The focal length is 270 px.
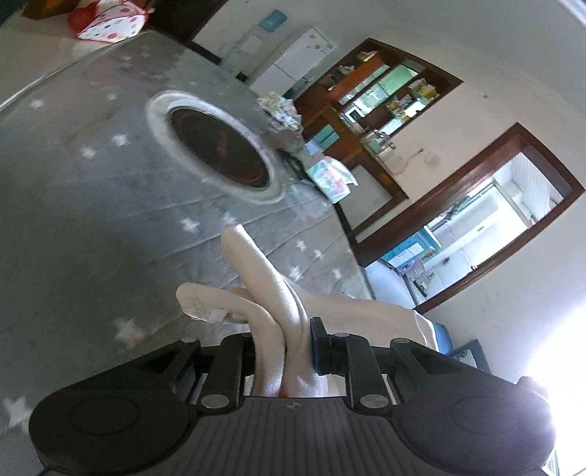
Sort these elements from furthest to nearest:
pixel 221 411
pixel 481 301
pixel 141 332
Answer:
pixel 481 301, pixel 141 332, pixel 221 411

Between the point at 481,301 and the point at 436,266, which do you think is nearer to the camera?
the point at 481,301

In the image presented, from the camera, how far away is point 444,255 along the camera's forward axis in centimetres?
372.4

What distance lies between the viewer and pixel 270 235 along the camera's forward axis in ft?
1.298

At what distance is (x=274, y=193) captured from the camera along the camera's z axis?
0.491 metres

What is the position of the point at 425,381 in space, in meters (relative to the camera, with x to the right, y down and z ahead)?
(0.038, 0.036, 0.067)

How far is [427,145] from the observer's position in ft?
7.019

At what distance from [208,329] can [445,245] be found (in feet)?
13.392

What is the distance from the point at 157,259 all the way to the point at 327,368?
7.45 inches

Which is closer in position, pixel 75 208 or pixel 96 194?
pixel 75 208

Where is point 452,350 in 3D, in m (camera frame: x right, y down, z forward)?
(0.965, 0.573, 1.405)

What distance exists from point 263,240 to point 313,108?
4000mm

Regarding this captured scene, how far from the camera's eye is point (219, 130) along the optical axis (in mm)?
480

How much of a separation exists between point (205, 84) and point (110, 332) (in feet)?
2.188

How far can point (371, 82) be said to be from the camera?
331.1cm

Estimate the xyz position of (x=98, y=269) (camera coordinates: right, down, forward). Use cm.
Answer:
(-15.6, 0.9, 17.4)

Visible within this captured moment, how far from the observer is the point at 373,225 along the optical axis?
236.0 cm

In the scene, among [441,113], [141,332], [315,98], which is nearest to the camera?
[141,332]

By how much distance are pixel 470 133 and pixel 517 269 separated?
1.252 m

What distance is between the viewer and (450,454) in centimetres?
3.8

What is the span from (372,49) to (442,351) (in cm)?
421.6

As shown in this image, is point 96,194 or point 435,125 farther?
point 435,125

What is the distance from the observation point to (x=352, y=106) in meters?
3.658
